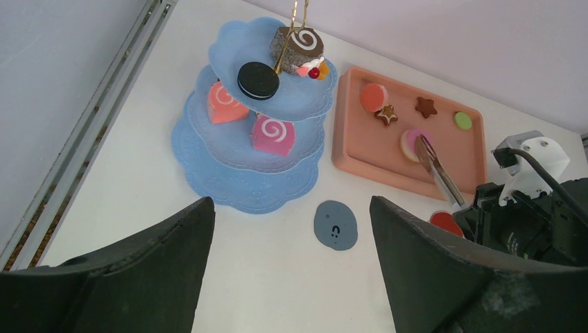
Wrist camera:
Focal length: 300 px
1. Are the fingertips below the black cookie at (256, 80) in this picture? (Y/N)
Y.
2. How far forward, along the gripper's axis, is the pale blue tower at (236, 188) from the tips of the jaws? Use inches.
It's 8 inches.
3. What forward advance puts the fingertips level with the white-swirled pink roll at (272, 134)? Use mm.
It's 208 millimeters.
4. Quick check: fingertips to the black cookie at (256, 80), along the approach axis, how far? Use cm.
About 20 centimeters.
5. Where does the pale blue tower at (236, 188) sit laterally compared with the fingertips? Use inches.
From here, 4 inches to the left.
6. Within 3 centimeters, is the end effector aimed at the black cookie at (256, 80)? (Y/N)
N
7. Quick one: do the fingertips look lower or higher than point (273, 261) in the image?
The fingertips are higher in the image.
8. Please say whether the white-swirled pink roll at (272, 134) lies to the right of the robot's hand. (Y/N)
N
